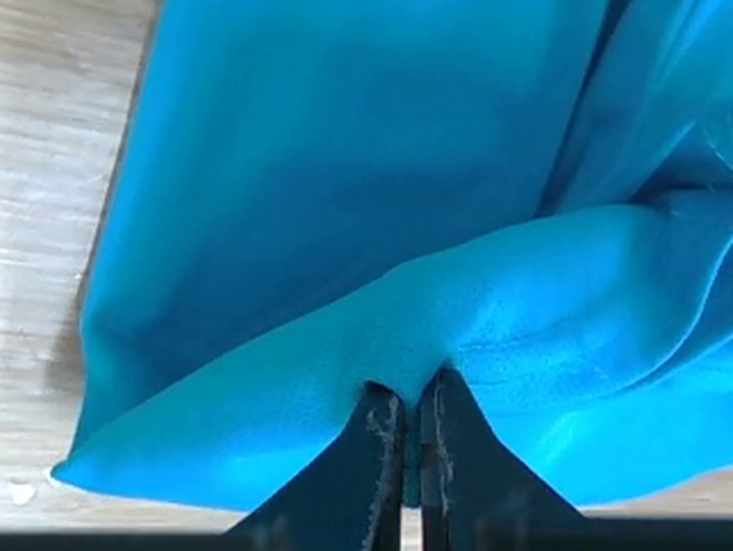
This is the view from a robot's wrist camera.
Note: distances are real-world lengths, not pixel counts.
Tell me how far it is between pixel (433,390) and pixel (294,256). Straight line: 119 mm.
Guess how far pixel (504,285) is from the lens. I'd say 161 mm.
Estimate how far pixel (574,42) lies from pixel (656,112) in the physical scene. approx 31 mm
Which is nearer to the camera, would you say: pixel (433,390) or pixel (640,128)? Pixel (433,390) is nearer the lens.
I need to know: is pixel (656,112) over 100 mm from the camera? Yes or no? yes
Judging from the image, how far is pixel (504,285) from pixel (640,128)? ~102 mm
